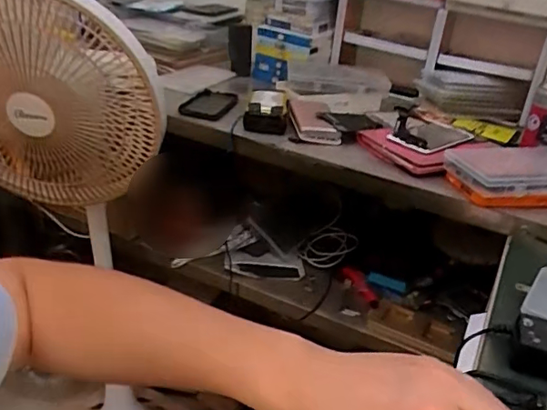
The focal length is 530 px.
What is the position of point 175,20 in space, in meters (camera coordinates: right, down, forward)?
(-0.197, -0.374, 1.123)

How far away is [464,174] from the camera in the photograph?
0.682m

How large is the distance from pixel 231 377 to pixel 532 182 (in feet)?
1.674

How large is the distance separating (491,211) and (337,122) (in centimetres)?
28.7

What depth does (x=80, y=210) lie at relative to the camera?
3.440 feet

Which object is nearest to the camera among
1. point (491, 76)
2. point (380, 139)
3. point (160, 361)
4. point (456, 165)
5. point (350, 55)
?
point (160, 361)

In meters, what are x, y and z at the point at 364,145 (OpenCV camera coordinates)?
(0.138, -0.089, 0.802)

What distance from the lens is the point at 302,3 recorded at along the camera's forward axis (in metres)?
0.987

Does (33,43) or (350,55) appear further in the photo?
(350,55)

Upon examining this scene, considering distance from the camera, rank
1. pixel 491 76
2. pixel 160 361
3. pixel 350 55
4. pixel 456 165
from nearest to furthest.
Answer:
pixel 160 361
pixel 456 165
pixel 491 76
pixel 350 55

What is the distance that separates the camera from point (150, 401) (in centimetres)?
127.1

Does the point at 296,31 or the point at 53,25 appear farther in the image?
the point at 296,31

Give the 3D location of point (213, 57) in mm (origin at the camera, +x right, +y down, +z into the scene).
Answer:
(-121, -302, 1125)

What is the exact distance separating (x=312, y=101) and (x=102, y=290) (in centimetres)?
62.0

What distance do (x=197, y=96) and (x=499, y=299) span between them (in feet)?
1.985

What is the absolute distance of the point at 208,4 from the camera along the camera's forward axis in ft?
3.696

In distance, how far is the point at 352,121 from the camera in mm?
865

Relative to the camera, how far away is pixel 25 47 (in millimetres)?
730

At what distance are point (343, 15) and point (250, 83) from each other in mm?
214

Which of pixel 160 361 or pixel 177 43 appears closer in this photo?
pixel 160 361

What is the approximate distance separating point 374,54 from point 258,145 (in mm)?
395

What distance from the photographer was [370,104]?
3.159 ft

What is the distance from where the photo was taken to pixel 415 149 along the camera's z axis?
29.66 inches
